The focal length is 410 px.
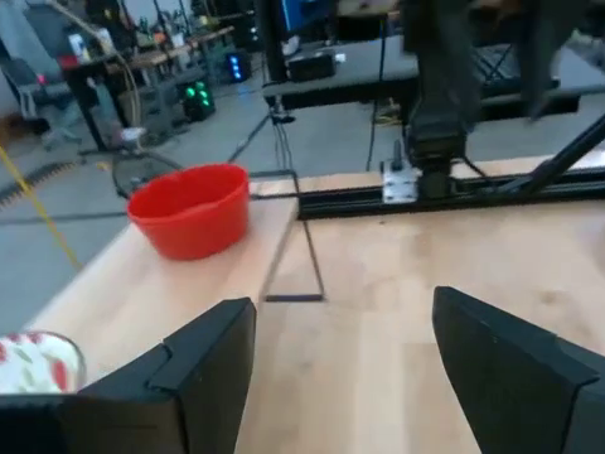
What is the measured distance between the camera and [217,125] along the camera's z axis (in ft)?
14.720

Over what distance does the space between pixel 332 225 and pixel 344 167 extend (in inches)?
88.33

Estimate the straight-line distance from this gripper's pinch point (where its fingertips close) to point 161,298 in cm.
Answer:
26.2

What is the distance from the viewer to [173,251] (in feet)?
1.207

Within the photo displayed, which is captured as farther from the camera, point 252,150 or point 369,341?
point 252,150

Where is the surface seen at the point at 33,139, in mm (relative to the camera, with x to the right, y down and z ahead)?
(-3296, -1073, 4956)

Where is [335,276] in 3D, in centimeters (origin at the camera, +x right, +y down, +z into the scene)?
(4.6, 6.8, 56.0)

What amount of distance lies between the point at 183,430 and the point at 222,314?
31mm

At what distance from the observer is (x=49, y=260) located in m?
2.526

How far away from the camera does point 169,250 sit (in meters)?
0.367

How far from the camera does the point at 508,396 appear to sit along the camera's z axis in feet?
0.238

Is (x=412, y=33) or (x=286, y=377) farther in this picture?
(x=286, y=377)

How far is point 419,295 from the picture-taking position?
49.8 centimetres

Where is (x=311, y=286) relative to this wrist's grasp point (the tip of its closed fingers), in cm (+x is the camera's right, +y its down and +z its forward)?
(0.2, 6.0, 44.0)

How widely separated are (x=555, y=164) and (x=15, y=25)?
543.2cm

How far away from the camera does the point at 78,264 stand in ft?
7.656

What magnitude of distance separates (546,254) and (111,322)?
0.507 m

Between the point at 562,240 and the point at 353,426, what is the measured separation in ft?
1.249

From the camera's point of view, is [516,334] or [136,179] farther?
[136,179]

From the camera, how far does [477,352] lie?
83 millimetres

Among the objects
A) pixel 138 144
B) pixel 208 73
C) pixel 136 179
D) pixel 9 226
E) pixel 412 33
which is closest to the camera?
pixel 412 33

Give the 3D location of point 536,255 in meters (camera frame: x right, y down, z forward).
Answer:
(0.300, 0.036, 0.521)

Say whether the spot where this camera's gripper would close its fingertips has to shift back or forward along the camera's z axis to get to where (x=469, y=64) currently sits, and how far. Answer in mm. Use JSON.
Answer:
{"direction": "forward", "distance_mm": 93}

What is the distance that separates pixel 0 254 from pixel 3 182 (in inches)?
71.37

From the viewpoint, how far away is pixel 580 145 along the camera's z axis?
0.576 meters

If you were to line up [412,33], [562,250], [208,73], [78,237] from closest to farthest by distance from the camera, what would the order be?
[412,33]
[562,250]
[78,237]
[208,73]

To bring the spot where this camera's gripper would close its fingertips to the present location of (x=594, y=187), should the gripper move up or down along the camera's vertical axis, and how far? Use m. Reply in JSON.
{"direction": "up", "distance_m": 0.079}
